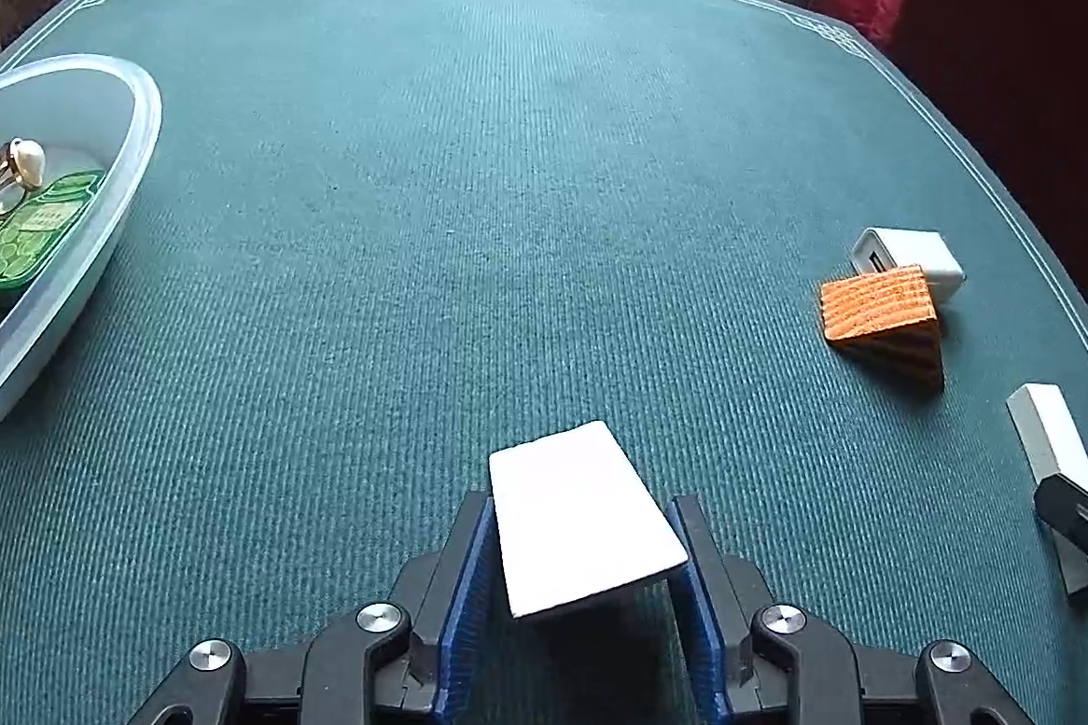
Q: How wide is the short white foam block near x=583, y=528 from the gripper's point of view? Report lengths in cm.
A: 3.0 centimetres
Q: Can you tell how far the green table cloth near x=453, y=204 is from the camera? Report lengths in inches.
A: 7.4 inches
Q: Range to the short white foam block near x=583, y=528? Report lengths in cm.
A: 10.3 centimetres
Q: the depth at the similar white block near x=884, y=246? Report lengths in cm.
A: 20.1 centimetres
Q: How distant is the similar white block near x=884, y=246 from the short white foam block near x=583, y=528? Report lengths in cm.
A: 17.3 centimetres
